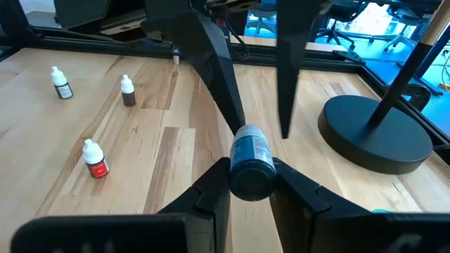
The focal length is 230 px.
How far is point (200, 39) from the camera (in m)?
0.113
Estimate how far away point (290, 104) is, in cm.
11.9
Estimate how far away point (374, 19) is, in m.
3.250
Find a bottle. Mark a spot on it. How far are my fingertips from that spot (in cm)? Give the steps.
Where the fingertips would meet: at (251, 166), depth: about 10.9 cm
Bottle: at (61, 85), depth: about 32.9 cm
Ahead = object depth - fingertip depth = 32.9 - 10.9 = 22.0 cm
Right of the fingertips: about -25.4 cm
Down from the fingertips: about -8.0 cm
Straight-line distance = sqrt(ahead^2 + right^2 + down^2) = sqrt(22.0^2 + (-25.4)^2 + (-8.0)^2) = 34.5 cm
